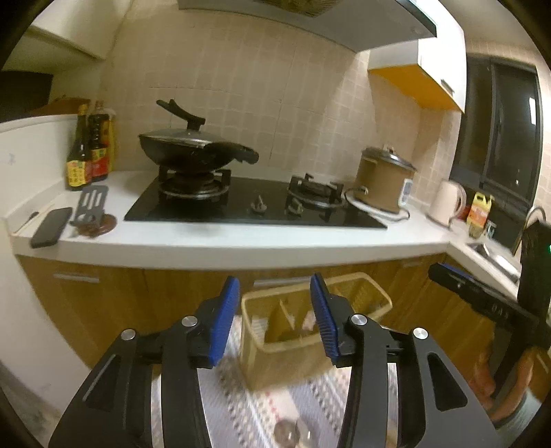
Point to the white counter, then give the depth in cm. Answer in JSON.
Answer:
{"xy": [241, 241], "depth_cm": 39.2}

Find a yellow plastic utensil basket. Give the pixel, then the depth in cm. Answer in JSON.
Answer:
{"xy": [293, 345], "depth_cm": 17.7}

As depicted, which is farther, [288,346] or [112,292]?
[112,292]

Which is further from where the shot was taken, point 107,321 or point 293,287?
point 107,321

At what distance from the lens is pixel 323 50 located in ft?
2.377

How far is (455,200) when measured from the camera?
79.9cm

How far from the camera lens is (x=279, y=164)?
94.8cm

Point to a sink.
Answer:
(489,252)

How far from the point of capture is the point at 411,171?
74.1cm

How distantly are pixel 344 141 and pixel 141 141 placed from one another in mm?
923

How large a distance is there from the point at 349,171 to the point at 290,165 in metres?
0.350

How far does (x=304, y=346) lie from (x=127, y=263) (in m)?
0.330

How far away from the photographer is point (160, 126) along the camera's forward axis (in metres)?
0.705

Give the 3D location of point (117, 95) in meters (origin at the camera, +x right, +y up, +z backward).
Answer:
(-0.650, 0.550, -0.563)

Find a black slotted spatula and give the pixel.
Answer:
(90, 203)

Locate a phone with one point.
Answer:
(51, 226)

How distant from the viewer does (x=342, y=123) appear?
3.077 ft

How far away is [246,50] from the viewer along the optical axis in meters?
0.651

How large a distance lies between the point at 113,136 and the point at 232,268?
2.547 ft

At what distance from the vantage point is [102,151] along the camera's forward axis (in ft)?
1.707

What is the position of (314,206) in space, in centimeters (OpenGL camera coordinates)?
(12.2, 6.8, -65.4)

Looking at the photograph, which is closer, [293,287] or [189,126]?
[293,287]

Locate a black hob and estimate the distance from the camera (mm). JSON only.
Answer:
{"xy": [255, 203], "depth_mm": 519}
